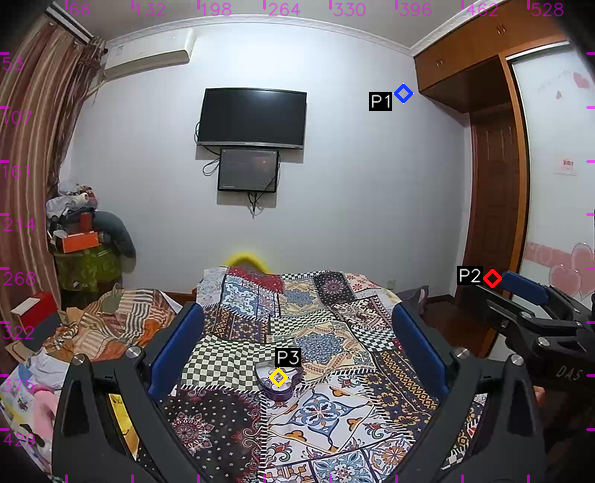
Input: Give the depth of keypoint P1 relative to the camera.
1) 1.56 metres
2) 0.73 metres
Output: 1) 1.56 metres
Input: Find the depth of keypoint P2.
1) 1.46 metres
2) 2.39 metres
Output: 1) 1.46 metres
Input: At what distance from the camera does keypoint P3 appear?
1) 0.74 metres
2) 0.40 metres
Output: 2) 0.40 metres
